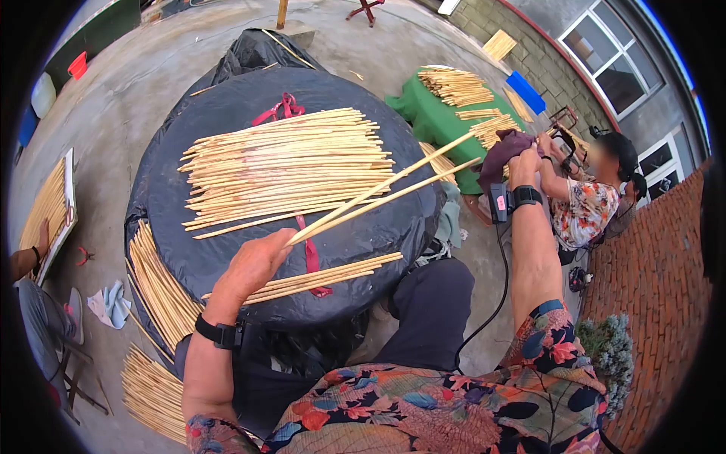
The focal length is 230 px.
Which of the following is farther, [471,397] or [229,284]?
[229,284]

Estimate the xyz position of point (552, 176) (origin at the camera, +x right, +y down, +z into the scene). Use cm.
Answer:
(74.7, -19.1, 68.3)

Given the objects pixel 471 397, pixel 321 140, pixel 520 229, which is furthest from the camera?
pixel 321 140

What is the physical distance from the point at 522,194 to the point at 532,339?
240 mm

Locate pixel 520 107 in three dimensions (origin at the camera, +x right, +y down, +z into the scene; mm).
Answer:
(1711, -1275, 1867)

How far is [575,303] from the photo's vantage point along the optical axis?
1171mm

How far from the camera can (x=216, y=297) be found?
0.269 m

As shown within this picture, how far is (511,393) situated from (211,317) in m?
0.370

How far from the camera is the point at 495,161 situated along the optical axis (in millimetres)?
414

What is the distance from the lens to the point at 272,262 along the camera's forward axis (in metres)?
0.320

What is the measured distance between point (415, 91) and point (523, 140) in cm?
81.6

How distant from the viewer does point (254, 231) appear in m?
0.534

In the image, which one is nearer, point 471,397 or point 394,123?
point 471,397

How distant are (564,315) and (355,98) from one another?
86.2 cm

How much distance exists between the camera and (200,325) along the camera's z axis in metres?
0.246

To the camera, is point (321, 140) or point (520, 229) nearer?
point (520, 229)

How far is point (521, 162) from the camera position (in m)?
0.356

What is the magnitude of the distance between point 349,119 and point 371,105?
0.149 metres

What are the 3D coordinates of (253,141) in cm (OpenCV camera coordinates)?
(-30.3, -22.9, 56.2)

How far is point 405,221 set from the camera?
2.133 feet

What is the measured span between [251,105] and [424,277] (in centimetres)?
72.2

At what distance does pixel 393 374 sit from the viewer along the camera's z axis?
0.290 metres

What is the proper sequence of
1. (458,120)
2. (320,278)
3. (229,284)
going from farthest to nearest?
(458,120) → (320,278) → (229,284)
